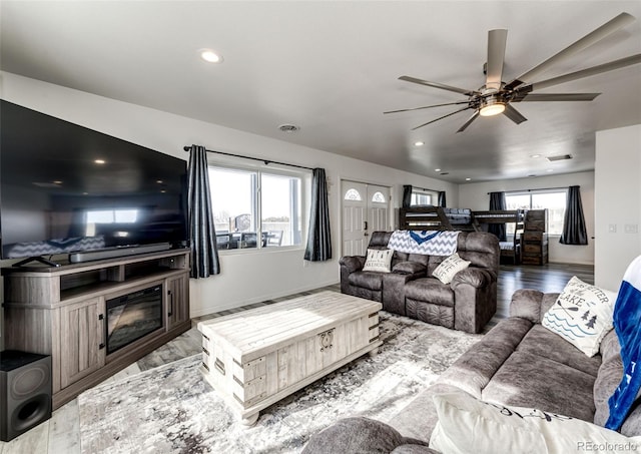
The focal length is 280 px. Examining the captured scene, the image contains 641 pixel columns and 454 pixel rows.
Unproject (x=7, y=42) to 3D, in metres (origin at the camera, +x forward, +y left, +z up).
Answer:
(2.06, 2.30, 1.36)

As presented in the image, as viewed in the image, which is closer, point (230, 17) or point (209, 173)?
point (230, 17)

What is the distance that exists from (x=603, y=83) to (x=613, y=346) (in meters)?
2.73

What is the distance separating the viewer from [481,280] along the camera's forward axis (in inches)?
121

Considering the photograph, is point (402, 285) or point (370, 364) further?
point (402, 285)

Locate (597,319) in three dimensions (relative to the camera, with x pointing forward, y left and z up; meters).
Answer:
(1.67, -1.65, -0.55)

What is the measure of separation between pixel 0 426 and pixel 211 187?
2.91 meters

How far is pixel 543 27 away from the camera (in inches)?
75.5

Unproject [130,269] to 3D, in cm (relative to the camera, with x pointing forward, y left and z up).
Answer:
(295, 200, -44)

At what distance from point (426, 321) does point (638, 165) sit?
377cm

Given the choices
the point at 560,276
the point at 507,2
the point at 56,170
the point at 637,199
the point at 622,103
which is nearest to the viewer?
the point at 507,2

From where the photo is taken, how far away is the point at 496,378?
1369 mm

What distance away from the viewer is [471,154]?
18.4 feet

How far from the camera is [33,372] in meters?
1.75

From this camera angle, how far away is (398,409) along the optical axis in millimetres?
1827

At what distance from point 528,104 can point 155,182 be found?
4.21 m

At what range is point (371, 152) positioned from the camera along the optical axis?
5.45m

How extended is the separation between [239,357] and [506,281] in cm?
589

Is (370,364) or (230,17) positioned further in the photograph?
(370,364)

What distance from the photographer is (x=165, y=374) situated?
90.6 inches

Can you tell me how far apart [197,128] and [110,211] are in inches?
67.7

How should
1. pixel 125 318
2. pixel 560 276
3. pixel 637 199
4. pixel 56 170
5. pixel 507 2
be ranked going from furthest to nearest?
pixel 560 276 > pixel 637 199 > pixel 125 318 > pixel 56 170 > pixel 507 2

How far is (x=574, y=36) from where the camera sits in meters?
2.01
